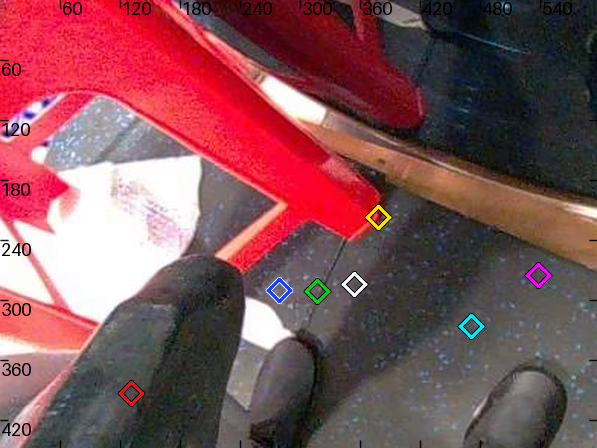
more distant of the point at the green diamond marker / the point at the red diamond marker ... The point at the green diamond marker
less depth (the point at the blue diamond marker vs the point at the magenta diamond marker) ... The point at the magenta diamond marker
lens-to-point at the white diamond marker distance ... 706 millimetres
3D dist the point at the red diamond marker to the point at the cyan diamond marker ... 620 millimetres
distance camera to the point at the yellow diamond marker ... 709 millimetres
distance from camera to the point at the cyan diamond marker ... 642 millimetres
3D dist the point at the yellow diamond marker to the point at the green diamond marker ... 113 millimetres
